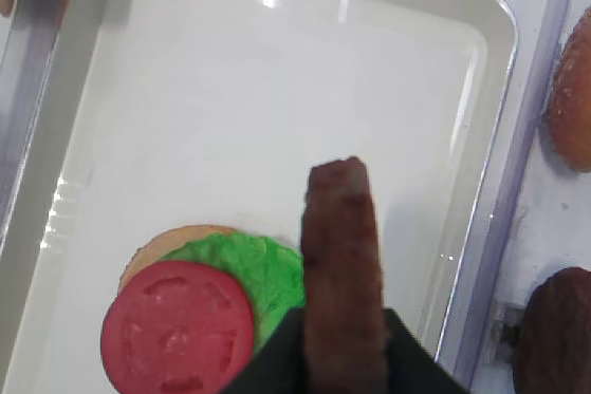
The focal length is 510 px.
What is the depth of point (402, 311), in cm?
31.2
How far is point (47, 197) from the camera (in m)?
0.306
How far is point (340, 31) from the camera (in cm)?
30.9
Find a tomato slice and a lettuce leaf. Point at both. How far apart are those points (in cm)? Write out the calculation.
Tomato slice: at (177, 335), depth: about 27.7 cm
Lettuce leaf: at (269, 268), depth: about 28.9 cm
Offset across the image: about 5.9 cm
Depth offset = 28.9 - 27.7 = 1.2 cm
Distance = sqrt(offset across the image^2 + depth offset^2) = sqrt(5.9^2 + 1.2^2) = 6.0 cm
